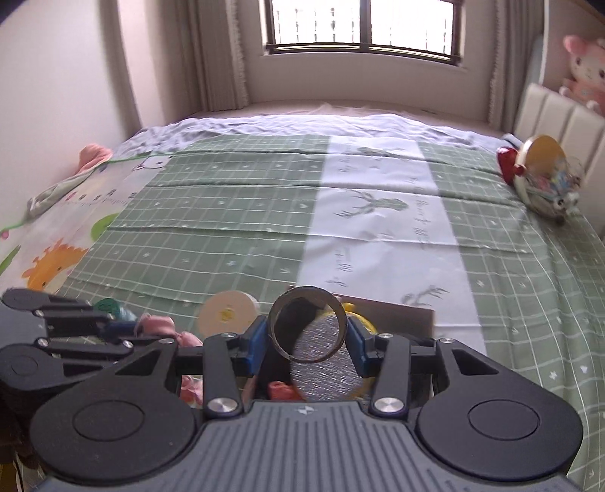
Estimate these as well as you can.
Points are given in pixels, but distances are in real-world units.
1. Estimate the distance that separates point (501,236) and point (248,22).
Estimated: 207.2 centimetres.
2. which is nearer, point (248,22) or point (367,196)
Point (367,196) sits closer.
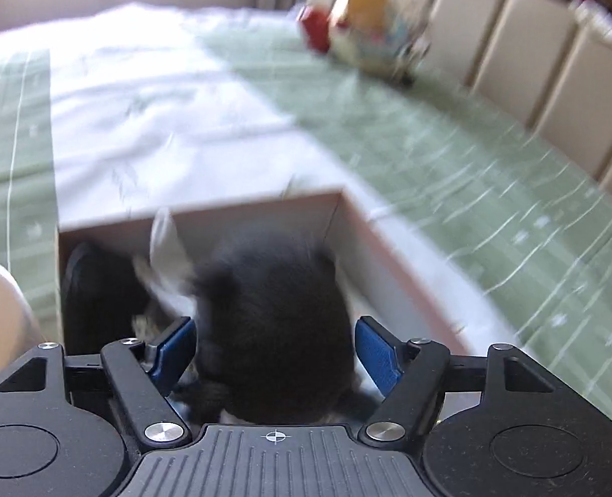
3. Estimate the distance that separates point (205,226) and point (383,474).
Estimated: 20.0 centimetres.
4. which is nearer, point (539,6) or the black plush toy seen at (273,328)
The black plush toy seen at (273,328) sits closer.
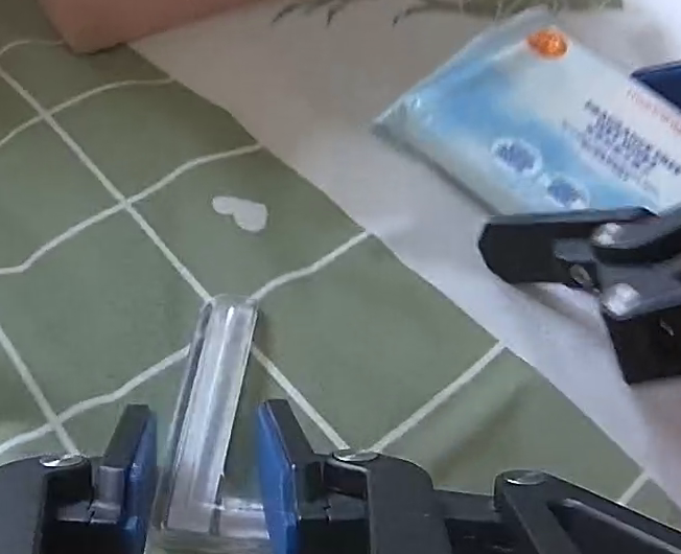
5. Estimate the distance that separates point (252,15) and point (655,497).
Estimated: 21.5 centimetres.
6. which is nearer, point (356,29) or point (45,158)
Point (45,158) sits closer.
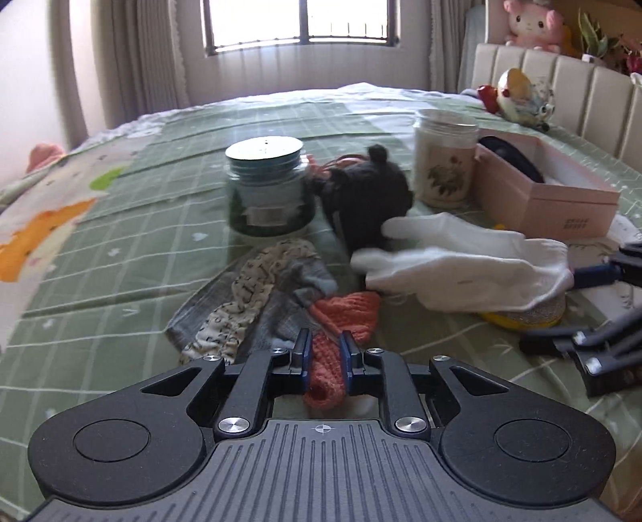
7. Estimate the distance that separates the white floral jar seen at (445,161) and the orange knit sock seen at (341,317).
Estimated: 21.4 centimetres.
8. which is nearer, the open pink box seen at (546,193) or point (126,97)
The open pink box seen at (546,193) sits closer.
